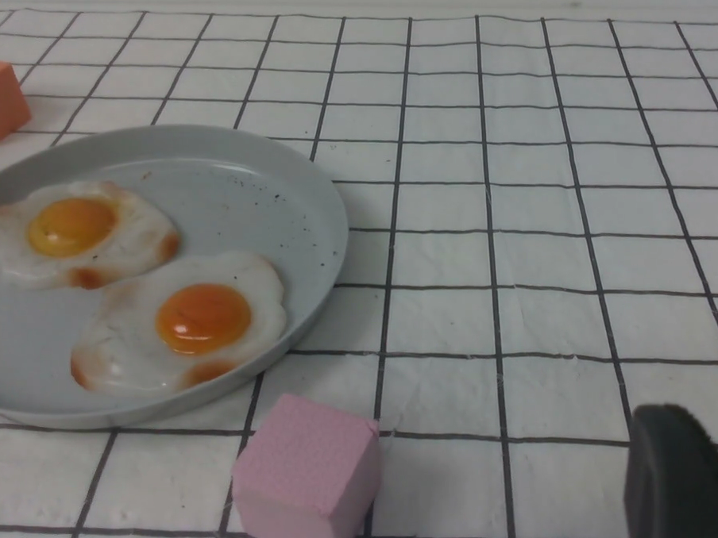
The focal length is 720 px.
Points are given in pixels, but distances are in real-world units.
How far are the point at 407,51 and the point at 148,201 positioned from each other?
8.41 inches

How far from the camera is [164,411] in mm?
270

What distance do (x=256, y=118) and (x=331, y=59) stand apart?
0.269 feet

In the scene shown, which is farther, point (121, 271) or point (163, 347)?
point (121, 271)

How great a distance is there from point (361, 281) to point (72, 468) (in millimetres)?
135

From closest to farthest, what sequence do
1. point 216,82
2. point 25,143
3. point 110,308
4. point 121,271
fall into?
point 110,308 < point 121,271 < point 25,143 < point 216,82

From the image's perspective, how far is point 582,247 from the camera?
1.098 feet

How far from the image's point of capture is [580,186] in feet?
1.215

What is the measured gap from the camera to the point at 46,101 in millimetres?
455

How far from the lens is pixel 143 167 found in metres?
0.392

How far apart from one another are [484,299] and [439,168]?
10.2 centimetres

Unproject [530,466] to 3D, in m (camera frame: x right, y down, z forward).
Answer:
(0.061, 0.070, 0.249)

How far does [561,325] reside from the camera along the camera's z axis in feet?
0.976

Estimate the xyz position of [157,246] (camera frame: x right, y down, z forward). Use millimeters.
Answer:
(-91, -10, 339)

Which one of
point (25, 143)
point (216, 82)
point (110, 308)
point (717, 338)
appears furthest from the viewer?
point (216, 82)

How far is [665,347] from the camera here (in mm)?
286

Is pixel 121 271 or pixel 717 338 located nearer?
pixel 717 338

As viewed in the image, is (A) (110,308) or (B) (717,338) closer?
(B) (717,338)

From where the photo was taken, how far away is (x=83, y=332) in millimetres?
304

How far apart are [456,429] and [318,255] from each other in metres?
0.113

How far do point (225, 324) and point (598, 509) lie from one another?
0.522 ft

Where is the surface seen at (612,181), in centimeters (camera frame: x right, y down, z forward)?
(13.4, -4.7, 37.2)

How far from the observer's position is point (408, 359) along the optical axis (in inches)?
11.40
